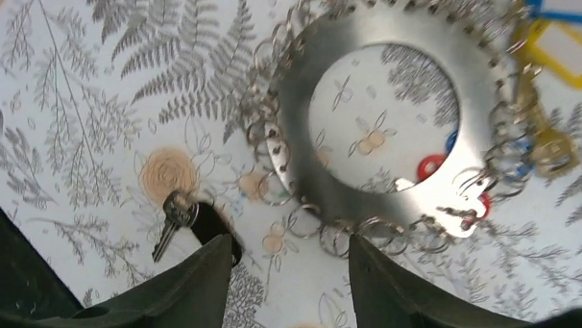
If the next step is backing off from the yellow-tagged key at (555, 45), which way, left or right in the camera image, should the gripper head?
left
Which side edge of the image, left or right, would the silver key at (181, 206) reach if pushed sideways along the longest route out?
right
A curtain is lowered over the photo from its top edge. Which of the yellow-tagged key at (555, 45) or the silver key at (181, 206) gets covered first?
the yellow-tagged key
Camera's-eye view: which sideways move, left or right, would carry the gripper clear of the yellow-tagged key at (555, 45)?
left
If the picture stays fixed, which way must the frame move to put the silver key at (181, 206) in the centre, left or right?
left
